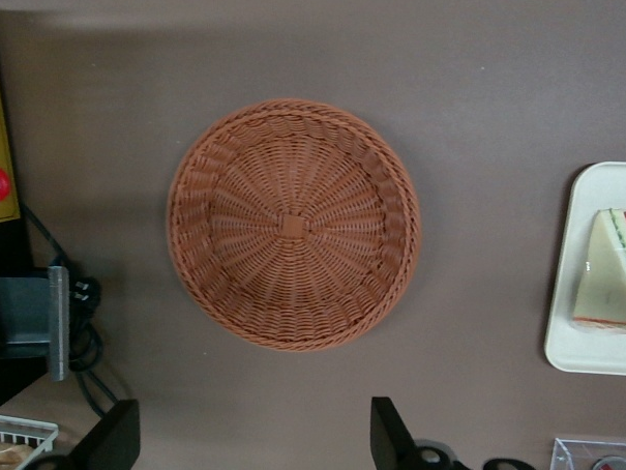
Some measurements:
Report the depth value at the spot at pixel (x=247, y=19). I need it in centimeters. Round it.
I'd say 47 cm.
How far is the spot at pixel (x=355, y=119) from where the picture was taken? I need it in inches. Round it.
Maybe 17 in.
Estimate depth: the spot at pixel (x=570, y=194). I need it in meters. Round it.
Depth: 0.47 m.
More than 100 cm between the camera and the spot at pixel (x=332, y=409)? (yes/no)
No.
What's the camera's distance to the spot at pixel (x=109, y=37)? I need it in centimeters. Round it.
Its depth is about 48 cm.
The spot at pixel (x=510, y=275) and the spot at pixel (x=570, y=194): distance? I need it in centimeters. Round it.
Roughly 12 cm.
